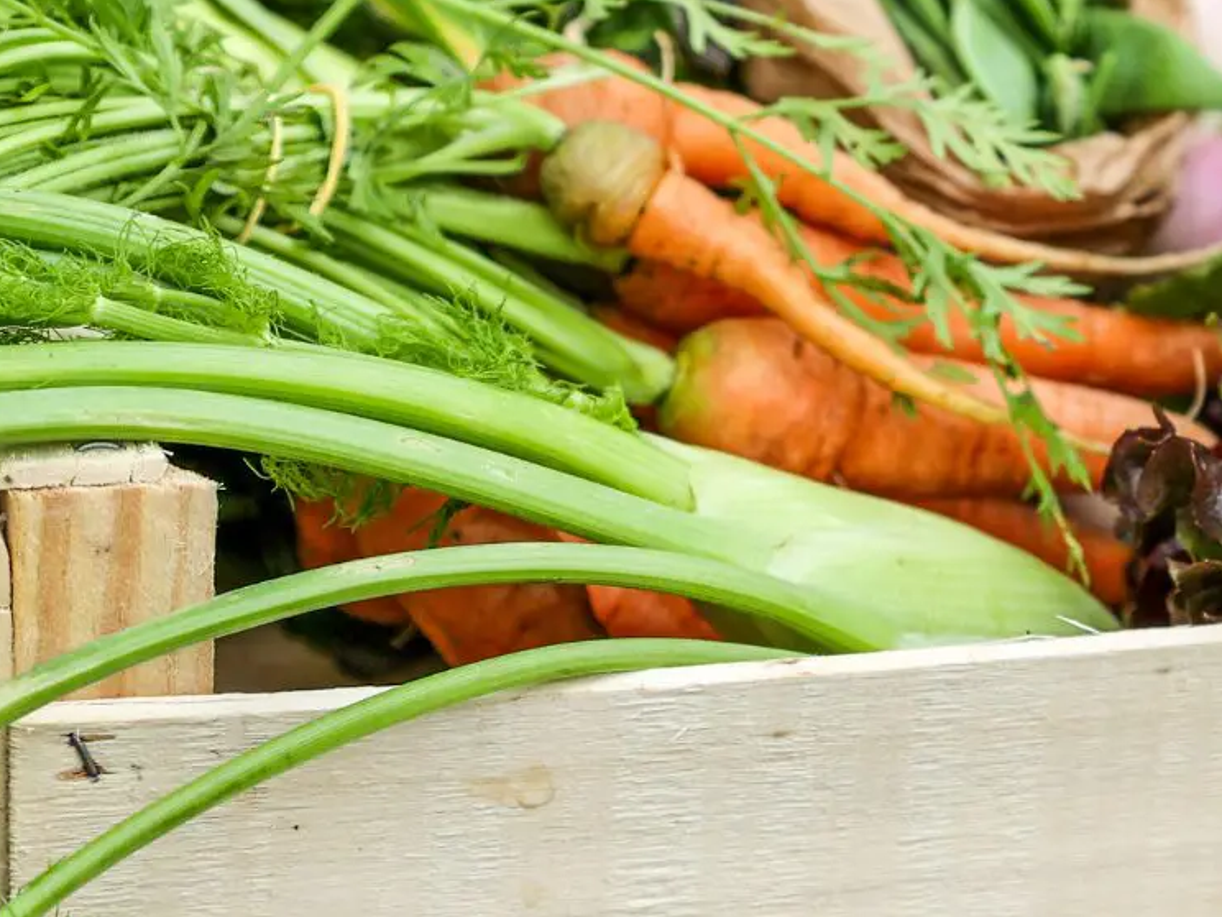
### Estimate how far the bunch of carrot at (800,352) lies from the wooden crate at (1201,787) in the physical scene. Answer in centimeters.
A straight line from the wooden crate at (1201,787) to the bunch of carrot at (800,352) would be 12.3 cm long.

